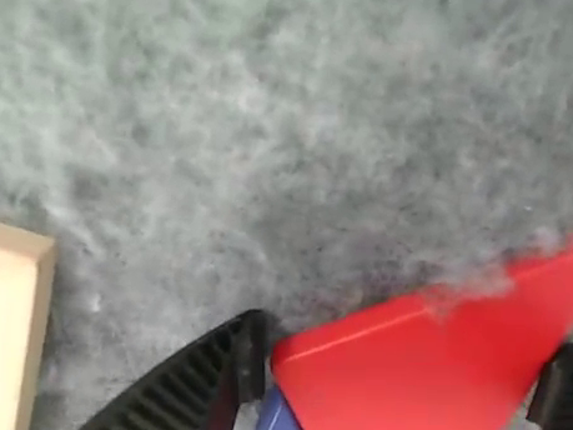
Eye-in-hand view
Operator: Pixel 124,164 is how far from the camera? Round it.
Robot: Roughly 11 cm
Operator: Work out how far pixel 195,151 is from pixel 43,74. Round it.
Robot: Roughly 3 cm
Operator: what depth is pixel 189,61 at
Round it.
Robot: Roughly 11 cm
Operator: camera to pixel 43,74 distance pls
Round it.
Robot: Roughly 11 cm
